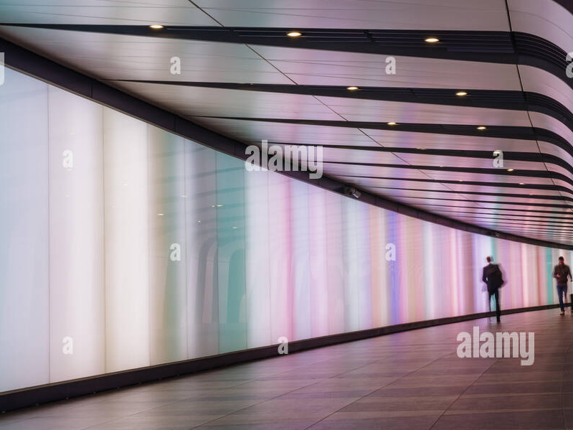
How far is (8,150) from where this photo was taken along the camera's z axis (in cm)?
1140

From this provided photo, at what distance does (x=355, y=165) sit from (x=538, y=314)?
20688 millimetres

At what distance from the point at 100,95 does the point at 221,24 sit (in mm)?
3668

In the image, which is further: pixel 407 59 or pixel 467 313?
pixel 467 313

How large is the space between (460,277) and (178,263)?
26580mm

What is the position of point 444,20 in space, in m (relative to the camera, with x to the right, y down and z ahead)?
(1.85, -2.27, 10.15)

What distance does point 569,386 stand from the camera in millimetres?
11460

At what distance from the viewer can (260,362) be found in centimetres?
1855

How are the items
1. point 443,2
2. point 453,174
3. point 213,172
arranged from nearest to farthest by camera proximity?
point 443,2 < point 213,172 < point 453,174

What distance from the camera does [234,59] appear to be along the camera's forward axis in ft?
40.9

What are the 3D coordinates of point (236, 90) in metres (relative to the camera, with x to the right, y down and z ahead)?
(-0.83, -2.06, 14.44)

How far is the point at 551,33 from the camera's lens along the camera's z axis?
33.6 ft

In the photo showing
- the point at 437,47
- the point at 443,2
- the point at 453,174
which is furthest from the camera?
the point at 453,174

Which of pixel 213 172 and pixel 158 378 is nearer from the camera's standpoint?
pixel 158 378

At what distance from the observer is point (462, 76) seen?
13.0 metres

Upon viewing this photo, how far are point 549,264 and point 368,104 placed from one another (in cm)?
4751

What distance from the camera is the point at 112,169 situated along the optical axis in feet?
46.1

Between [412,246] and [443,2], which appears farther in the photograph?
[412,246]

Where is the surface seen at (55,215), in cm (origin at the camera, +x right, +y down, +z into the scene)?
(-328, 1, 1240)

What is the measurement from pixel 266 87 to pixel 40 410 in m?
6.24

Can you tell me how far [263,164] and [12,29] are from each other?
32.8ft

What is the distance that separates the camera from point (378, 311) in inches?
1150

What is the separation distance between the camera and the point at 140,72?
1328 centimetres
